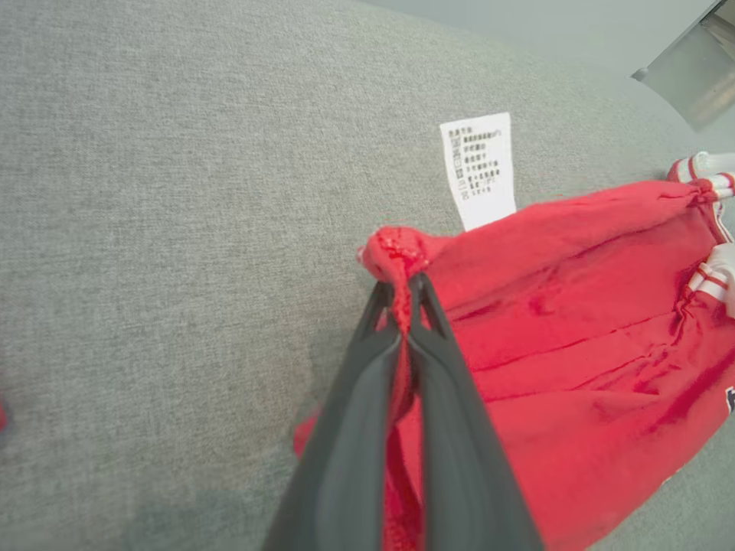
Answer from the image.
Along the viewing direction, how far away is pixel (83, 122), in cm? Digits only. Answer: 16.0
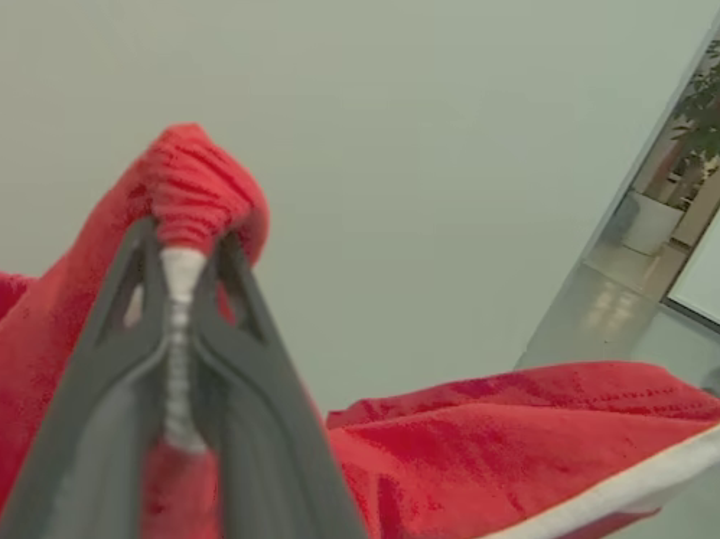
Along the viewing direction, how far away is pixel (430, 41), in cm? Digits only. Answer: 72.1
